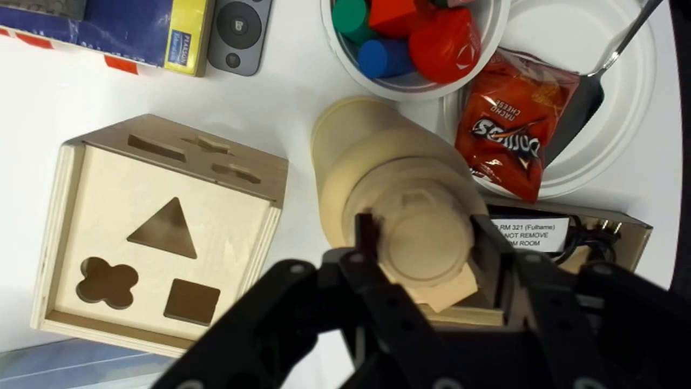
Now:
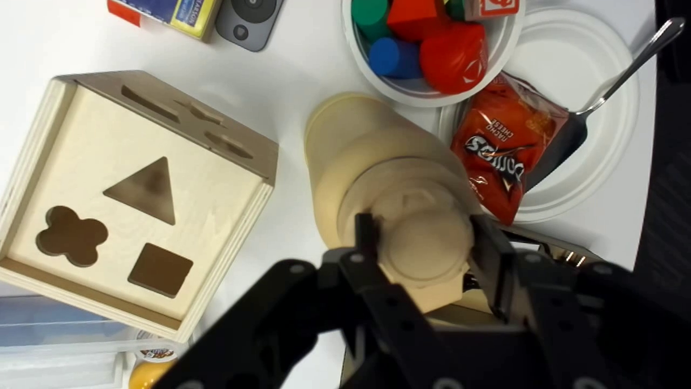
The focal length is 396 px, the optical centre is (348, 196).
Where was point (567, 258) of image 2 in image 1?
[603, 226]
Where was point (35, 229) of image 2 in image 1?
[74, 282]
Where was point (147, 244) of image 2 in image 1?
[175, 280]
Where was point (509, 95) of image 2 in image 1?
[509, 72]
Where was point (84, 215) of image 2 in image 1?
[114, 262]
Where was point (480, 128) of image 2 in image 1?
[484, 111]
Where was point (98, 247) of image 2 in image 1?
[132, 289]
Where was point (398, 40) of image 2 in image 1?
[385, 40]
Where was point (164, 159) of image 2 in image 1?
[176, 199]
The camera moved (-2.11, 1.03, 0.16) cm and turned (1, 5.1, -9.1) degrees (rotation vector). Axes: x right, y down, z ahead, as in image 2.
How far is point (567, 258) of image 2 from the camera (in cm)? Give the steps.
Same point in image 1: (603, 226)
Lens distortion: small
With the camera's turn undone = (603, 226) rotated by (-1, -5.1, 9.1) degrees = (548, 267)
Parallax in x = 548 − 567 = -19 px
Pixels from centre = 548 − 348 = 200 px
Depth = (focal length × move right − pixels from centre × move ahead) / parallax = (396 × (-2.11) − 200 × 0.16) / (-19) = (-835.56 − 32) / (-19) = -867.56 / (-19) = 45.7 cm
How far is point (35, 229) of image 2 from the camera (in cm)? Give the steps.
Same point in image 1: (74, 282)
Lens distortion: small
With the camera's turn undone = (74, 282) rotated by (-1, -5.1, 9.1) degrees = (6, 245)
Parallax in x = 6 − 35 = -29 px
Pixels from centre = 6 − 348 = -342 px
Depth = (focal length × move right − pixels from centre × move ahead) / parallax = (396 × (-2.11) − (-342) × 0.16) / (-29) = (-835.56 − (-54.72)) / (-29) = -780.84 / (-29) = 26.9 cm
